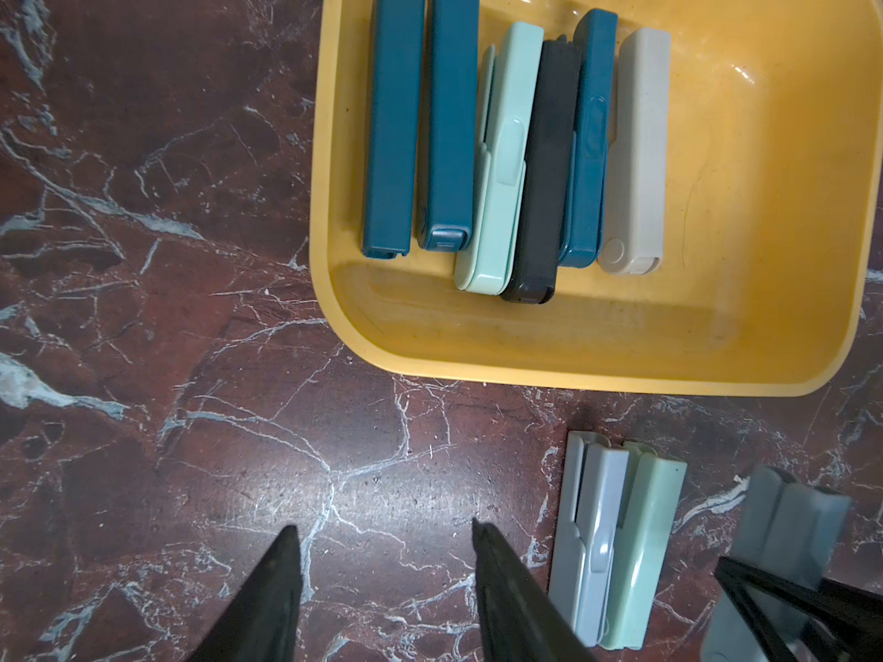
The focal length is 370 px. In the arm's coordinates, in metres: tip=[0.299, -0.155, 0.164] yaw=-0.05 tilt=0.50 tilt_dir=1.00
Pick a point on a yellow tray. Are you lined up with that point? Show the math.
Yellow tray: pixel (739, 320)
Where the gripper would land: (327, 403)
Gap right in the picture ~ 0.325 m
Gap up in the picture ~ 0.047 m
Picture right, in the arm's axes = (cos(yaw), sin(yaw)) = (cos(-0.05), sin(-0.05)) = (0.999, -0.050)
Picture up, in the arm's axes = (-sin(yaw), cos(yaw)) = (0.050, 0.999)
Move = gap right * picture right + gap up * picture up = 0.325 * (0.999, -0.050) + 0.047 * (0.050, 0.999) = (0.327, 0.031) m
New position = tip + move = (0.299, -0.155) + (0.327, 0.031) = (0.626, -0.124) m
Length of the move = sqrt(0.327**2 + 0.031**2) = 0.328 m
Lined up (within 0.02 m)? 0.328 >= 0.02, so no
